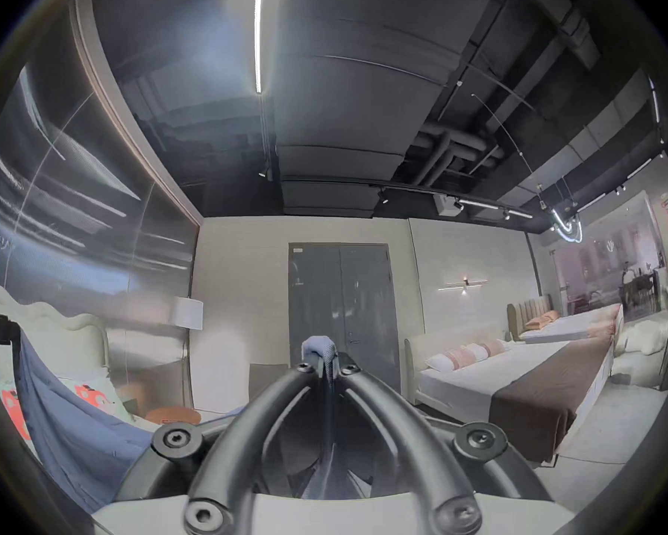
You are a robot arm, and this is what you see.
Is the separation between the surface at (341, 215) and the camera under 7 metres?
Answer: Yes.
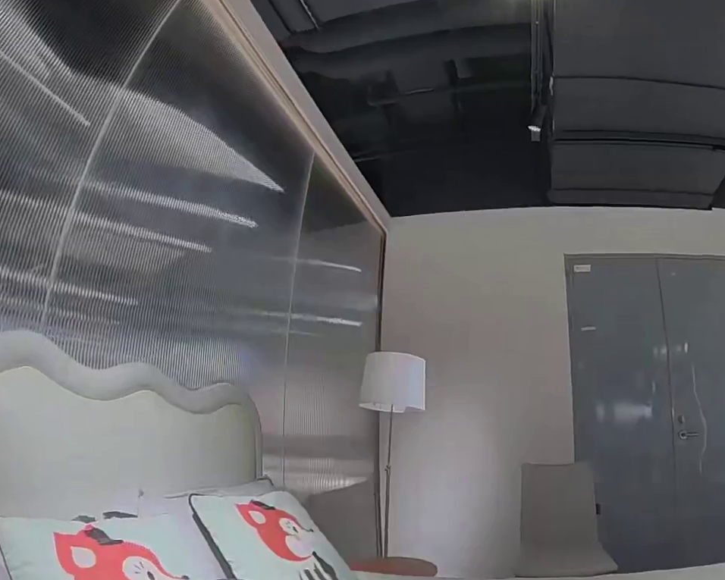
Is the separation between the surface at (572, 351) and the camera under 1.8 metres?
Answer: No.
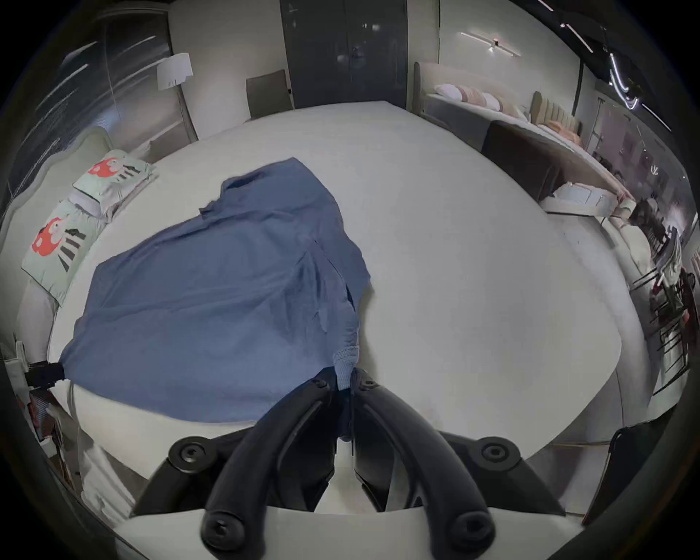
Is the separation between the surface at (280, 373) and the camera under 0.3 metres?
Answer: Yes.
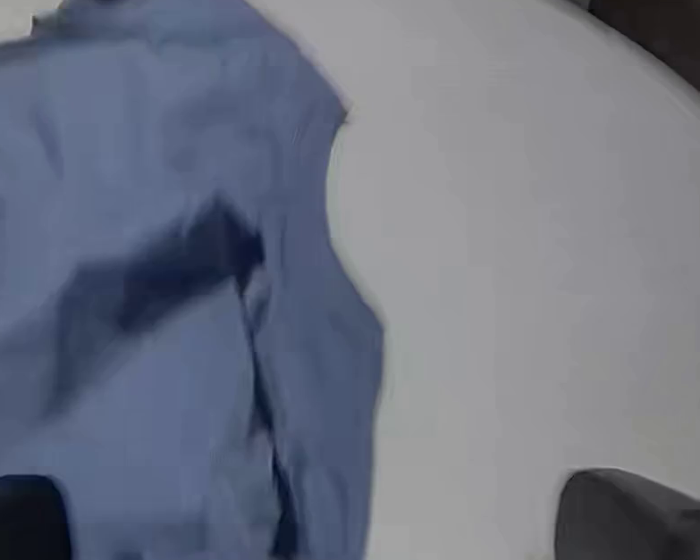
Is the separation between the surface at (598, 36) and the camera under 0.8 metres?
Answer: Yes.
